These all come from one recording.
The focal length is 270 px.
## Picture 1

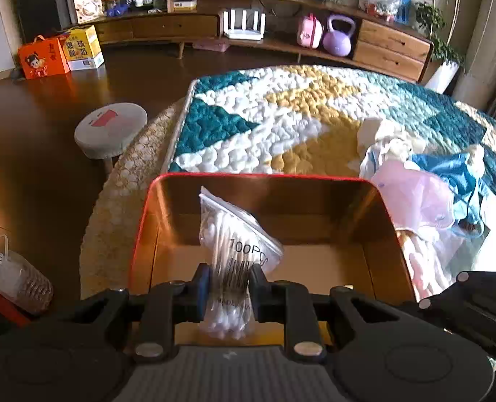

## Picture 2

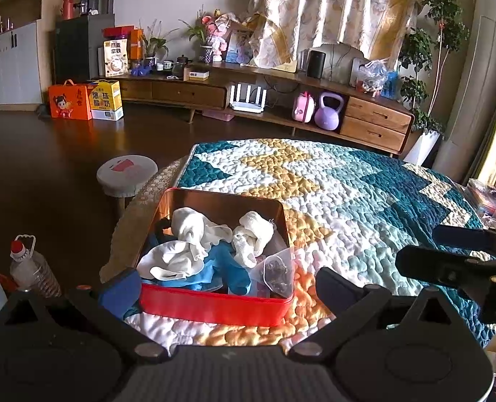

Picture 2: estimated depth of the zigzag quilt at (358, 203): 56.6 centimetres
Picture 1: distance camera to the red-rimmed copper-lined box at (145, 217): 17.6 centimetres
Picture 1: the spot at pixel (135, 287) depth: 15.4 centimetres
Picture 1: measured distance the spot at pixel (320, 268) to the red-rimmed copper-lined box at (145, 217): 14.9 centimetres
